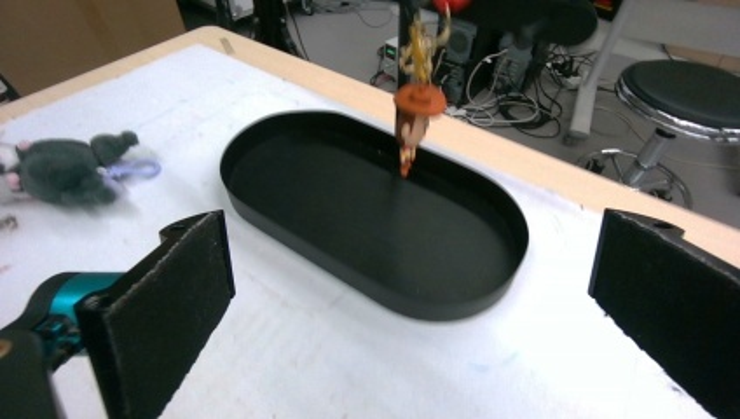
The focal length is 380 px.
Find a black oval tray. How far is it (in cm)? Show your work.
Position in the image: (419, 238)
Edges: (232, 140), (510, 279)
Size in the image = √((510 − 232)² + (279 − 140)²) = 311 px
Physical size ≈ 29.5 cm
Depth = focal length × physical size ÷ size in the image = 380 × 29.5 ÷ 311 = 36.0 cm
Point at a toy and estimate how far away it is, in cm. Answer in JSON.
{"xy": [63, 171], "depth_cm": 33.1}
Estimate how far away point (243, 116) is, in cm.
46.3
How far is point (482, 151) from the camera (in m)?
0.449
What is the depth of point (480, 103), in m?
1.609
